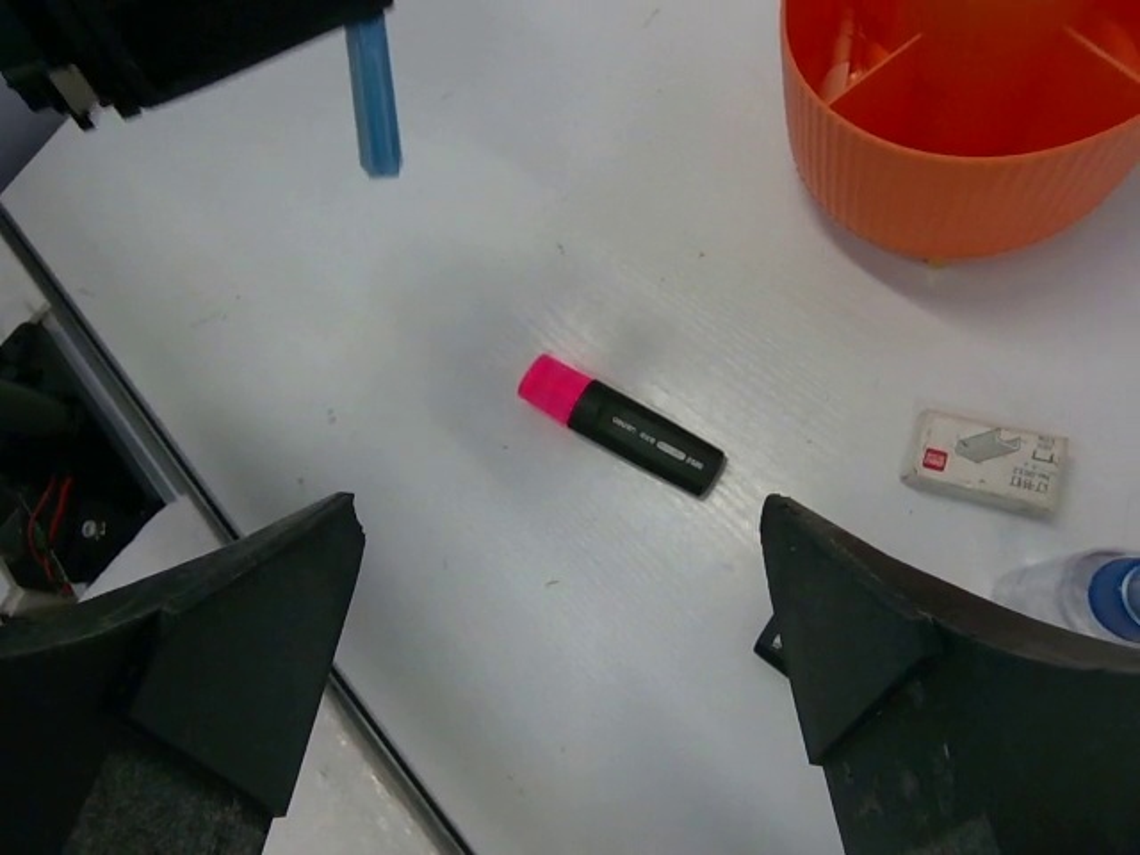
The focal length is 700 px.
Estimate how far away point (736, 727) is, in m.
0.29
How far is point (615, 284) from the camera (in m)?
0.36
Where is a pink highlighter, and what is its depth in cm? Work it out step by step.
Pixel: (579, 401)
Edges: (528, 374), (716, 478)
Span in pixels = √((716 - 528)² + (478 - 374)²) = 215 px
Actual span ≈ 10.6 cm
Distance = focal length × actual span / span in pixels = 700 × 10.6 / 215 = 34.5 cm
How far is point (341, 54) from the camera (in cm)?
47.4
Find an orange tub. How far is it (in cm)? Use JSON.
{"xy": [959, 129], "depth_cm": 27.5}
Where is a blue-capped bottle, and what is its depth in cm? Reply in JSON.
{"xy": [1087, 592], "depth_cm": 19.2}
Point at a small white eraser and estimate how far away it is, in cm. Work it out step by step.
Pixel: (1007, 467)
Edges: (978, 500), (993, 423)
Span in pixels = √((993 - 978)² + (500 - 423)²) = 78 px
Actual span ≈ 3.1 cm
Distance = focal length × actual span / span in pixels = 700 × 3.1 / 78 = 27.8 cm
